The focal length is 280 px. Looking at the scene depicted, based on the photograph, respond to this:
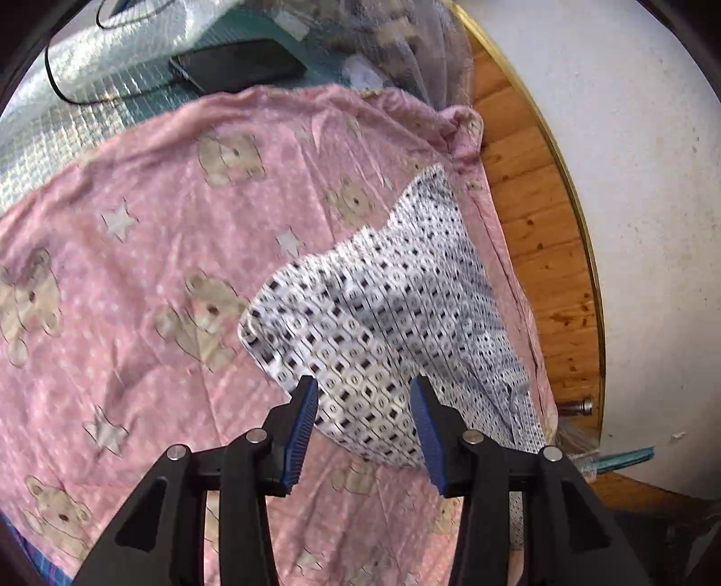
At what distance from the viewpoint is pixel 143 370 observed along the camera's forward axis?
0.375 feet

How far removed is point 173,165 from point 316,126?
0.159 m

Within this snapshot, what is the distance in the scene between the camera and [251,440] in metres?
0.071

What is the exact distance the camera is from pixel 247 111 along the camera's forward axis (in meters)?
0.185

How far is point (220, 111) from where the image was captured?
0.161 meters

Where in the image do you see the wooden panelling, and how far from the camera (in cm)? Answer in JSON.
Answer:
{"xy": [540, 252], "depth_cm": 53.0}

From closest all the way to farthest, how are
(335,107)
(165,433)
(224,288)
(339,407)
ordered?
1. (165,433)
2. (224,288)
3. (339,407)
4. (335,107)

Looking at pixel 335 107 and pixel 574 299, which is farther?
pixel 574 299

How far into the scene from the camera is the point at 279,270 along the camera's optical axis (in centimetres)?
18.9

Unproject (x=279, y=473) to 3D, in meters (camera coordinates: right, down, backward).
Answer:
(-0.023, 0.045, -0.065)

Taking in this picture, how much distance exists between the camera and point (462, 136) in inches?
16.92

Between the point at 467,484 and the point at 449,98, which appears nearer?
the point at 467,484

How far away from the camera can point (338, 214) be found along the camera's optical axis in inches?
9.55

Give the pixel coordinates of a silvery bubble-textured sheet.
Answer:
(80, 112)

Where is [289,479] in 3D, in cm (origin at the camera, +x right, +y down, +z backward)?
(-2.0, 4.7, -6.5)

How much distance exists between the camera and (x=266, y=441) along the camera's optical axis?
2.82 inches

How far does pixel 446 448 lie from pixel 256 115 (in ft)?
0.903

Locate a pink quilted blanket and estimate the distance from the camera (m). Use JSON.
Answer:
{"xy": [180, 252], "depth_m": 0.141}

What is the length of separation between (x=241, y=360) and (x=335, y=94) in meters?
0.307

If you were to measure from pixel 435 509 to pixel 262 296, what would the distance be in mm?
302
